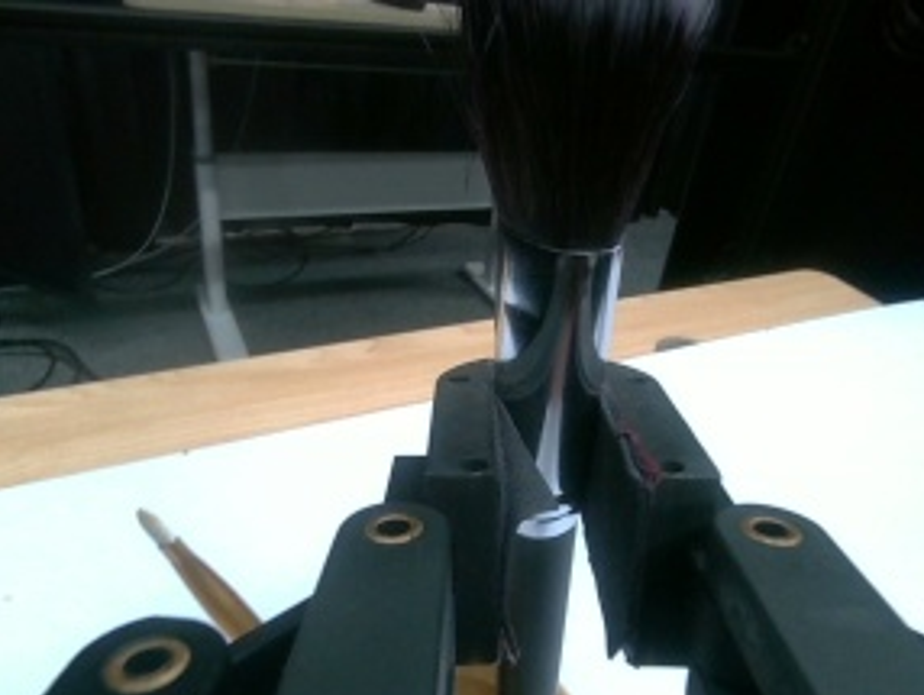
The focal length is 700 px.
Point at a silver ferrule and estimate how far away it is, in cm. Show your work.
Location: (554, 282)
Endpoints: (498, 360), (601, 373)
Apparent span = √((601 − 498)² + (373 − 360)²) = 104 px
Actual span ≈ 1.3 cm
Distance = focal length × actual span ÷ apparent span = 700 × 1.3 ÷ 104 = 8.8 cm
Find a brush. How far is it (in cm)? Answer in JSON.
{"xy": [579, 63], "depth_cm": 6.6}
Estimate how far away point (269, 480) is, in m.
0.323
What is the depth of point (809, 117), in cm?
134.5
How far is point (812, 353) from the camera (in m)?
0.490
